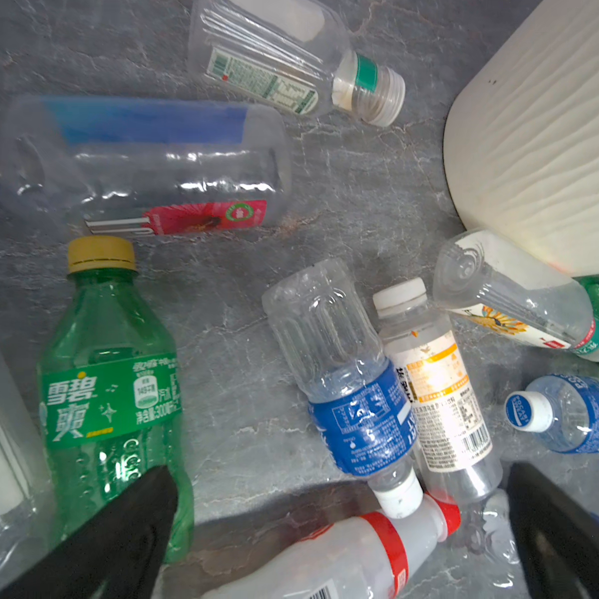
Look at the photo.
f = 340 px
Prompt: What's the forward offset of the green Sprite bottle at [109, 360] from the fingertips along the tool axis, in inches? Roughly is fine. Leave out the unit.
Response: 3

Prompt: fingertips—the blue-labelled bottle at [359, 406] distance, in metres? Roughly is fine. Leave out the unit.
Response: 0.11

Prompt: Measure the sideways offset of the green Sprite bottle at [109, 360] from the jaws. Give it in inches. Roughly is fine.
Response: 4 to the left

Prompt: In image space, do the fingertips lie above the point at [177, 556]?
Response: yes

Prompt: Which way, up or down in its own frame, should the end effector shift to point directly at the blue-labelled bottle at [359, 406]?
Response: down

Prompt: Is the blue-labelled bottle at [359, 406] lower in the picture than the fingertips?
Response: no

